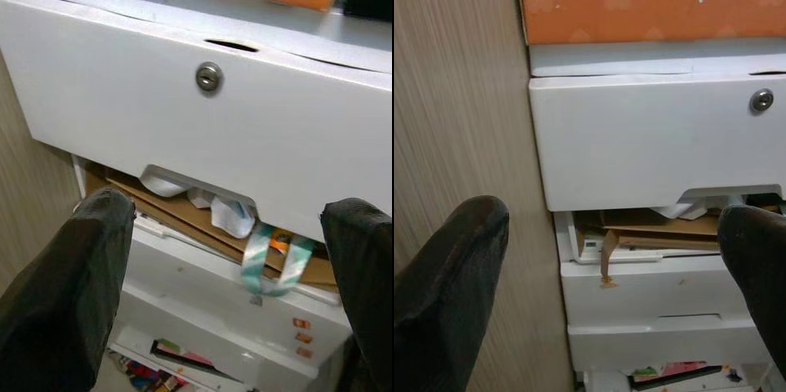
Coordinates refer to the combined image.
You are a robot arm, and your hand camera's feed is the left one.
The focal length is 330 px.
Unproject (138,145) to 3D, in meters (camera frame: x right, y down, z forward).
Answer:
(-0.051, -0.045, 0.305)

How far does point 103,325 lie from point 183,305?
1.524 feet

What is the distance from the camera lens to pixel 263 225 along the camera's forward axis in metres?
0.352

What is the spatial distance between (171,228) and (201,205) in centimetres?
6.9

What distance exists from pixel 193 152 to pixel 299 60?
111mm

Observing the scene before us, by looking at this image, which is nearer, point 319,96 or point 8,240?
point 319,96

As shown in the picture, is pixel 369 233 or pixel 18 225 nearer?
pixel 369 233

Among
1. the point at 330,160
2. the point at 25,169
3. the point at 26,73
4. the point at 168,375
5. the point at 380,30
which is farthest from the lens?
the point at 168,375

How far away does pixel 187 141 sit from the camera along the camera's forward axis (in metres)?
0.277

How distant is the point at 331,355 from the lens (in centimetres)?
44.5

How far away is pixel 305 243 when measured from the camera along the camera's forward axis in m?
0.342

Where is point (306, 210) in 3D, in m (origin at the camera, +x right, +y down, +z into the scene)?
(0.091, 0.012, 0.273)

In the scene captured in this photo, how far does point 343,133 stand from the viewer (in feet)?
0.716

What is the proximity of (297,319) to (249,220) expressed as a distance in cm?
16.5

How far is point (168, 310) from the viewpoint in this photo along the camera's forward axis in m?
0.525

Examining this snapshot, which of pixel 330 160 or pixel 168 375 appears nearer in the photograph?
pixel 330 160

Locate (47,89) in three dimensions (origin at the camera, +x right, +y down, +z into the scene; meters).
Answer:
(-0.135, -0.097, 0.308)

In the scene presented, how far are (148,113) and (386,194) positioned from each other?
0.191 meters

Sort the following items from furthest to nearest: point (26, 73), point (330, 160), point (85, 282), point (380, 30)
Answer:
point (26, 73) > point (330, 160) > point (380, 30) > point (85, 282)

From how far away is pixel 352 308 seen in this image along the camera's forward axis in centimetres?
8.4

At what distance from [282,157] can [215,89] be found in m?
0.070

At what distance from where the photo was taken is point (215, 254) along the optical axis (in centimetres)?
41.3

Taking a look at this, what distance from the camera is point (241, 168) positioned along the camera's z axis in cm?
27.2
